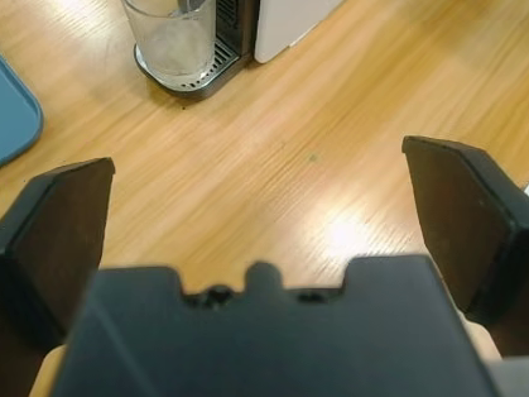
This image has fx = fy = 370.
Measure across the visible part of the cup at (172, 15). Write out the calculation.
Physical size ≈ 6.5 cm
Endpoints: (128, 15), (215, 15)
Apparent size = 215 - 128 = 87 px
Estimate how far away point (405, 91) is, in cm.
39.3
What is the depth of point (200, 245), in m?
0.317
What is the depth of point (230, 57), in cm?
35.7
